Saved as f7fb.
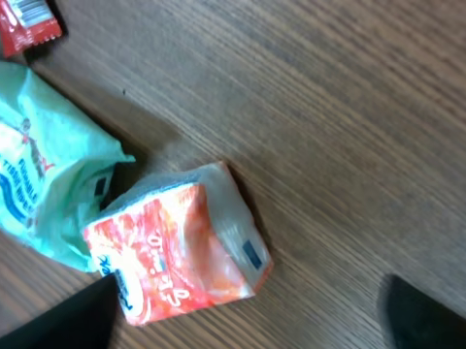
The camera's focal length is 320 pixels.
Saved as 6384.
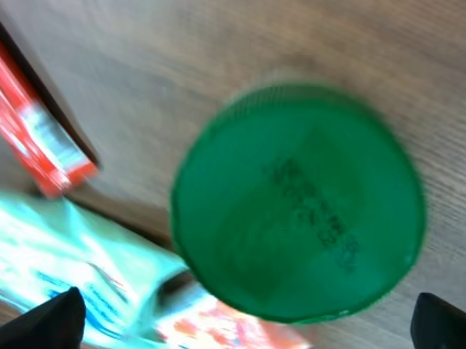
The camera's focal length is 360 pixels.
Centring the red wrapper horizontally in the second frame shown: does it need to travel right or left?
right
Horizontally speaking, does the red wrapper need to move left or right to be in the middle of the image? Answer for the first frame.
right
